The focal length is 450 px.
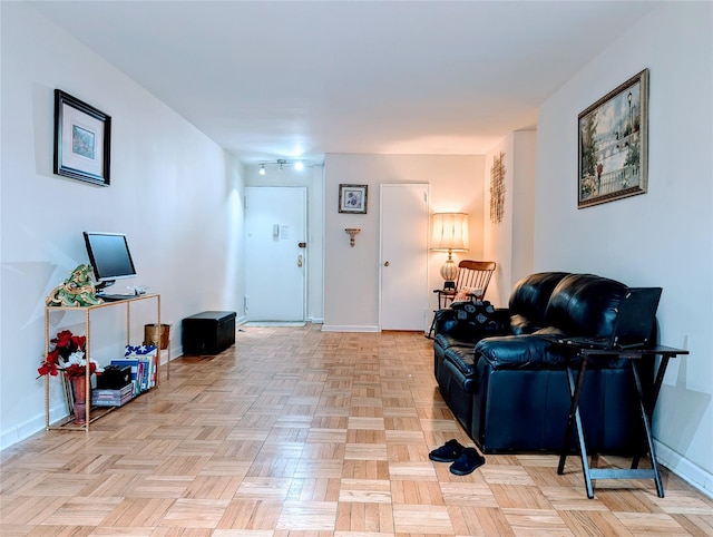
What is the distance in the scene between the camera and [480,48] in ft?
9.64

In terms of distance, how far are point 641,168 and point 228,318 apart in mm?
4029

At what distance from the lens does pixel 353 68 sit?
3.28 meters

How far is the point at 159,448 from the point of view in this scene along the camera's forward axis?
94.2 inches

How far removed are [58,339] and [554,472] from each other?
2.79m

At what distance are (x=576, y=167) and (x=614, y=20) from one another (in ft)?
3.41

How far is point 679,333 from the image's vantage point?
221 centimetres

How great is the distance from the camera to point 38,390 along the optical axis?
2613 mm

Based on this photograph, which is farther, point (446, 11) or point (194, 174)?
point (194, 174)

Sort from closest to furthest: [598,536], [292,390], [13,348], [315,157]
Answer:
[598,536], [13,348], [292,390], [315,157]

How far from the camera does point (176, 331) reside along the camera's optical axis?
453cm

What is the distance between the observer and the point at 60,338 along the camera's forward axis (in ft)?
8.70

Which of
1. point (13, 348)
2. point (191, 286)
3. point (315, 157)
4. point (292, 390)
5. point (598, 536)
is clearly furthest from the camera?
point (315, 157)

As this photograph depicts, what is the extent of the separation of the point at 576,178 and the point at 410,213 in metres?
2.85

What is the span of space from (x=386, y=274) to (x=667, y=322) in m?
3.97

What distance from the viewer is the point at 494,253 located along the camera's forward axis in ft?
18.3

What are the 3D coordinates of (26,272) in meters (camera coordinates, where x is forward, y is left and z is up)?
(2.51, 1.83, -0.02)

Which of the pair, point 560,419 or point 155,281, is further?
point 155,281

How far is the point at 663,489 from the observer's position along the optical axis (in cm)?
201

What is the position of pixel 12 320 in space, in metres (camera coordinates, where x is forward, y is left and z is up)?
(2.43, 1.84, -0.28)

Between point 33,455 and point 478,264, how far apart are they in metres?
4.52

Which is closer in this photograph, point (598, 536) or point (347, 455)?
point (598, 536)

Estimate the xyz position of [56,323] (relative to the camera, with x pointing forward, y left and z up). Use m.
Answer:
(2.76, 1.83, -0.34)
